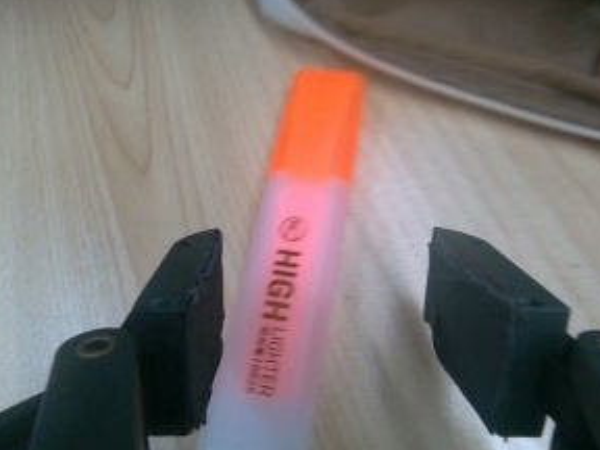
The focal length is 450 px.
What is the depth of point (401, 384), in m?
0.114
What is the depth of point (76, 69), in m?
0.172
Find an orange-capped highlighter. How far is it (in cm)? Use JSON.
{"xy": [290, 301], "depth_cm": 11.4}
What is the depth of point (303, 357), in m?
0.111
